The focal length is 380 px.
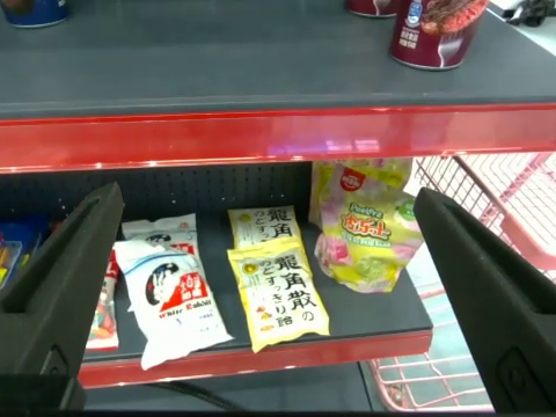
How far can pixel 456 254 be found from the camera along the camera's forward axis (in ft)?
0.36

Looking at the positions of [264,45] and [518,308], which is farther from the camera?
[264,45]

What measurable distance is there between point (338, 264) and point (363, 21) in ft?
1.18

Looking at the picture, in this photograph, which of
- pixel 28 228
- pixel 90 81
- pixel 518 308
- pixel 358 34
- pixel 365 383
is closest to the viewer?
pixel 518 308

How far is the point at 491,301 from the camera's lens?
0.09 m

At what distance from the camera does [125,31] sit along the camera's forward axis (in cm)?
38.4

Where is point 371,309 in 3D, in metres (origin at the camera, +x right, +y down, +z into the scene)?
(0.146, 0.163, 0.628)

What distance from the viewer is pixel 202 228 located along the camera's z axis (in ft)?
2.29

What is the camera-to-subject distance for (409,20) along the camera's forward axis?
338mm

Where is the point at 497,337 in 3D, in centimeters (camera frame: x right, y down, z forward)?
(5.0, 3.0, 9.2)

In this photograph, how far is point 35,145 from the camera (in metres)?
0.27

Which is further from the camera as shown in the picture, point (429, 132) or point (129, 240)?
point (129, 240)

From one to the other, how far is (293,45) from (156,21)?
158mm

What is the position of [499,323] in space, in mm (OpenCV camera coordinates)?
(49, 26, 91)

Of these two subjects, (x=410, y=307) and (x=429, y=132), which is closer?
(x=429, y=132)

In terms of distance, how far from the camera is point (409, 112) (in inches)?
11.99

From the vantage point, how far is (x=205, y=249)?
668mm

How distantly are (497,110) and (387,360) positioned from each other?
766 millimetres

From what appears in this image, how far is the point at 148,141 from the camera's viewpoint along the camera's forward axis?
0.910 ft

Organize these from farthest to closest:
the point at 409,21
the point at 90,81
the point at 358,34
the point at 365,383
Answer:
the point at 365,383 > the point at 358,34 > the point at 409,21 > the point at 90,81

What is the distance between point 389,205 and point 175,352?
37.0cm

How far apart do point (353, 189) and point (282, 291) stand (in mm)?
193

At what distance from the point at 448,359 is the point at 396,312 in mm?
474
